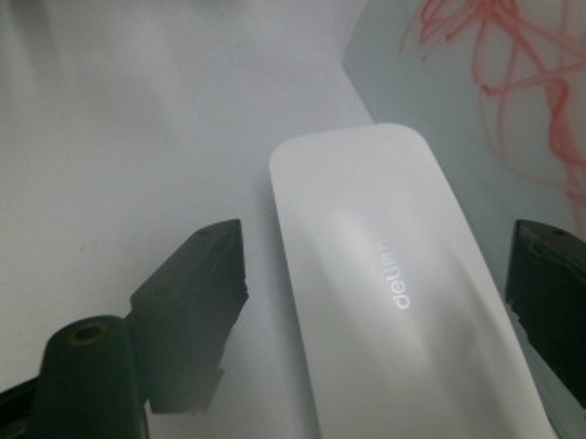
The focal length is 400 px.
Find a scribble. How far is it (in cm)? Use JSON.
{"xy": [546, 57], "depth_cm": 11.5}
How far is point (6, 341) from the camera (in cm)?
13.6
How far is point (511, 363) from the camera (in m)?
0.11
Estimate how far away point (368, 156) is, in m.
0.15
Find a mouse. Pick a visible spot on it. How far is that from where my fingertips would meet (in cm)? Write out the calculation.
Where the fingertips would meet: at (373, 242), depth ≈ 11.2 cm
Mouse: at (418, 370), depth ≈ 10.7 cm
Ahead = object depth - fingertip depth = 10.7 - 11.2 = -0.5 cm
Right of the fingertips ≈ 1.2 cm
Down from the fingertips ≈ 3.4 cm
Distance = √(ahead² + right² + down²) = √((-0.5)² + 1.2² + 3.4²) = 3.6 cm
